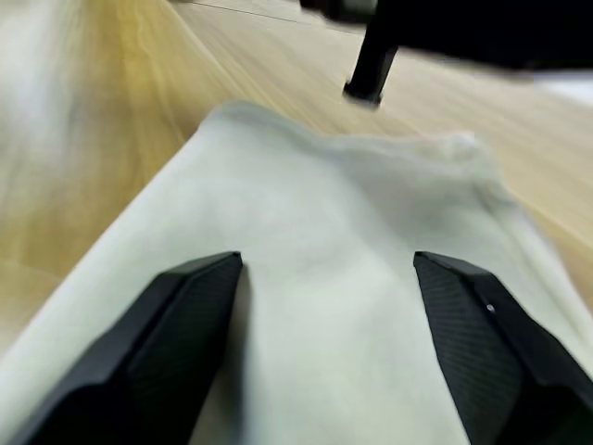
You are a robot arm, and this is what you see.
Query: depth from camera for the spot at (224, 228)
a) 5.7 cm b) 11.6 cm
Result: b)
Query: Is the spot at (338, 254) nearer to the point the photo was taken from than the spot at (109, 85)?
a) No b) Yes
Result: b)
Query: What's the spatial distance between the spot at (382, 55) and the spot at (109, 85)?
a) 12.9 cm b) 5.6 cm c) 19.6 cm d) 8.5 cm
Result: c)
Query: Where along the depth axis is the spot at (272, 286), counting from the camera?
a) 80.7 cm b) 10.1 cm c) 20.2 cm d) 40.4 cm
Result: b)
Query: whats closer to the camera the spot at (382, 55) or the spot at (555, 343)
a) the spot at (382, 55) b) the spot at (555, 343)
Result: b)
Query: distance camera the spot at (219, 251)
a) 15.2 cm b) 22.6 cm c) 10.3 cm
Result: c)
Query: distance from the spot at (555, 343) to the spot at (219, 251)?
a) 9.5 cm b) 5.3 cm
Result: a)
